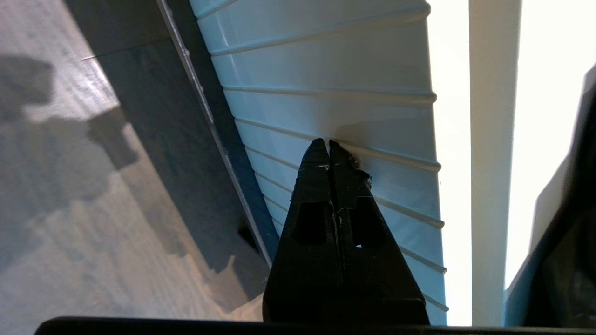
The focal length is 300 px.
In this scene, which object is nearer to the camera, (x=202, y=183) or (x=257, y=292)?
(x=202, y=183)

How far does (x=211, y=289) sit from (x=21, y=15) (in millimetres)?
461

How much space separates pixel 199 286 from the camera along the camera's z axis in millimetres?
525

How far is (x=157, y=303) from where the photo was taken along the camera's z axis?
0.488 meters

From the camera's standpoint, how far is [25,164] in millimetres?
354

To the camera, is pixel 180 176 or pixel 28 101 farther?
pixel 180 176

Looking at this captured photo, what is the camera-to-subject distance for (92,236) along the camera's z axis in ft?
1.350

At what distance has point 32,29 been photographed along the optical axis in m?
0.331

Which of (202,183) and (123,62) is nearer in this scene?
(123,62)

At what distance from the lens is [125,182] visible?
0.418m

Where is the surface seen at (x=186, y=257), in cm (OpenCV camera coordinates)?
(-18.5, 14.6, 49.6)

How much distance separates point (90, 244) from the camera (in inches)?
16.20

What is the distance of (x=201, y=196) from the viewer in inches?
19.12

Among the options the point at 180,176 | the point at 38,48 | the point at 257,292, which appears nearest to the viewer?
the point at 38,48

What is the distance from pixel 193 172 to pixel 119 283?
0.196 metres

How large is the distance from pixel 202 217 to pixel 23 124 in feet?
0.840

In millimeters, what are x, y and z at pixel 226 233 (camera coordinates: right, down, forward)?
(-126, 112, 528)

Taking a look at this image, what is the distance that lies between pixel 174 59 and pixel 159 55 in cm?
2.0

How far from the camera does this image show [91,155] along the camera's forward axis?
388 millimetres

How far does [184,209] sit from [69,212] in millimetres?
146

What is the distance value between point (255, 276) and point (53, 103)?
42.5cm

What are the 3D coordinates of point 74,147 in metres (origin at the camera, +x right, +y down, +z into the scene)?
(-0.282, -0.027, 0.376)

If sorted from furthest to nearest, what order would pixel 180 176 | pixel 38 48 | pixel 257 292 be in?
1. pixel 257 292
2. pixel 180 176
3. pixel 38 48
